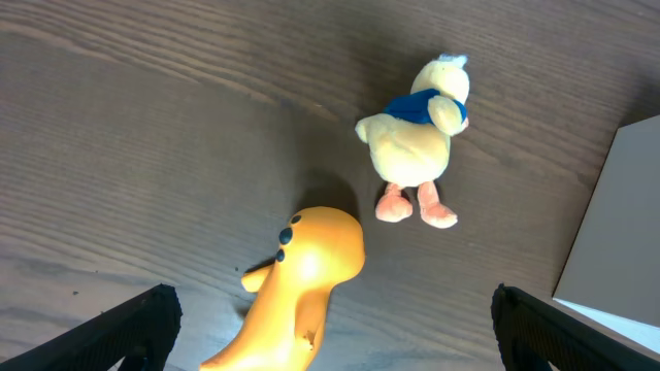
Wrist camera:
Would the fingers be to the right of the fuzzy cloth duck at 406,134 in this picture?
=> no
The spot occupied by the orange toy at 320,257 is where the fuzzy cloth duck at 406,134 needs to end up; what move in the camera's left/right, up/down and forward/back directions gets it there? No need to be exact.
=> 7 cm left, then 9 cm down, then 1 cm back
